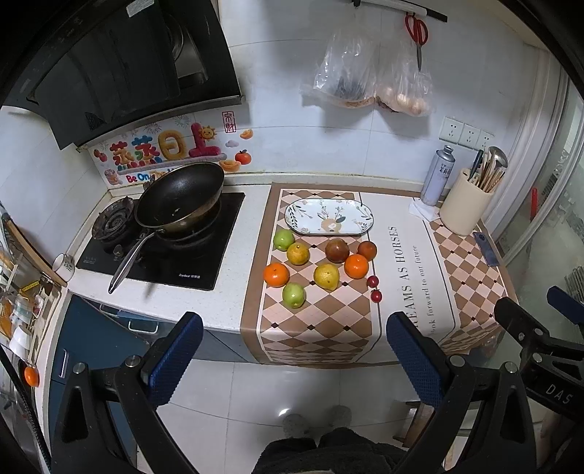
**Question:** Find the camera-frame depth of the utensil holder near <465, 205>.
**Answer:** 57.2 cm.

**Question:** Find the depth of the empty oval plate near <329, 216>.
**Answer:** 71.0 cm.

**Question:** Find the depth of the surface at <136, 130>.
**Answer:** 64.0 cm.

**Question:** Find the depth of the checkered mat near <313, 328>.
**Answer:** 49.2 cm.

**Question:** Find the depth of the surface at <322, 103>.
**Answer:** 59.0 cm.

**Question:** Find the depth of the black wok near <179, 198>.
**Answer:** 70.4 cm.

